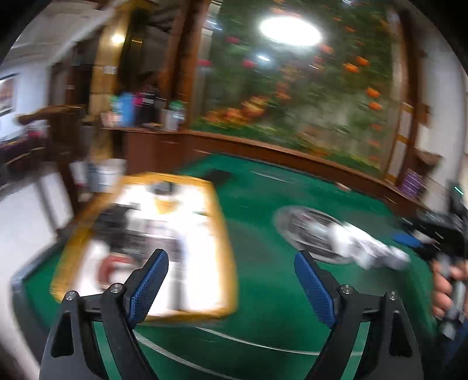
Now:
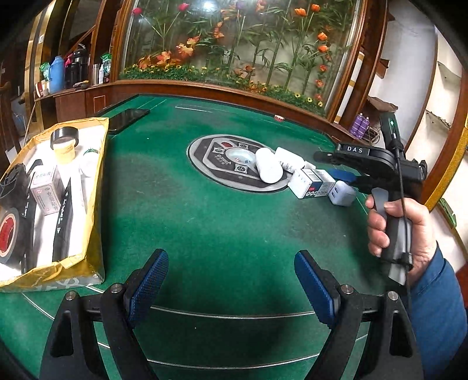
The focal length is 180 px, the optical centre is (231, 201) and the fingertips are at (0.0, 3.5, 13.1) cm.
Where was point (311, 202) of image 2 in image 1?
[376, 274]
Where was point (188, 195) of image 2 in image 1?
[281, 262]
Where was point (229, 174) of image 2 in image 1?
[311, 247]
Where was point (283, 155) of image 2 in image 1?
[353, 232]
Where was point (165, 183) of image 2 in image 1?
[261, 250]
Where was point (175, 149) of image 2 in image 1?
[265, 219]
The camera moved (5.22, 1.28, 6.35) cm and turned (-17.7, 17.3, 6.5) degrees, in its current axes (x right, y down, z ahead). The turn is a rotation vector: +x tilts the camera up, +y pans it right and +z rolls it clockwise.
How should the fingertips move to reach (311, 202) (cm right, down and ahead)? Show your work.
Same point in image 1: (376, 274)
Lens distortion: too large to triangulate
Depth by eye ~ 26.5 cm
Right of the camera ~ 12.8 cm
Down from the camera ~ 0.2 cm
From the fingertips = (right, down, depth) - fingertips = (12.8, 0.2, 26.5) - (0.0, 3.5, 13.1) = (12.8, -3.3, 13.4) cm
Between the fingers? no
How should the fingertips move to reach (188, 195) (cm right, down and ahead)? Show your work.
Same point in image 1: (281, 262)
Lens distortion: too large to triangulate
Depth by eye ~ 21.5 cm
Right of the camera = (x - centre x) * depth / focal length = (188 - 231) * 21.5 / 180 = -5.1 cm
Down from the camera = (y - centre y) * depth / focal length = (195 - 201) * 21.5 / 180 = -0.7 cm
From the fingertips = (right, down, depth) - fingertips = (-5.1, -0.7, 21.5) - (0.0, 3.5, 13.1) = (-5.1, -4.2, 8.4) cm
Between the fingers? no
